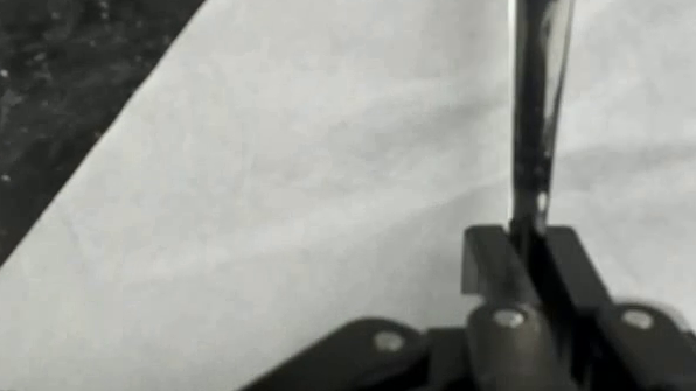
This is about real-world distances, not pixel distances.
The direct distance between pixel (670,307) and pixel (122,2) works out to 13.4 centimeters.
Pixel (134,79) and pixel (246,199) are 3.4 centimeters apart.
Relative to the camera, pixel (670,307) sits at a depth of 18.9 centimeters.
